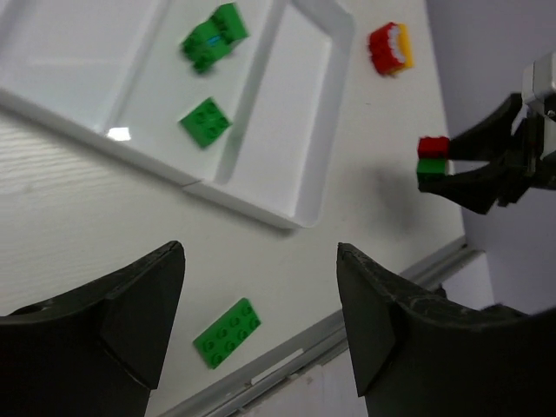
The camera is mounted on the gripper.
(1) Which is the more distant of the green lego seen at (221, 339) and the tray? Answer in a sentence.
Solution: Of the green lego seen at (221, 339) and the tray, the one sitting further away is the green lego.
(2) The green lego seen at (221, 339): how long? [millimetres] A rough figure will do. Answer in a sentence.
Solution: The maximum extent of the green lego seen at (221, 339) is roughly 62 millimeters.
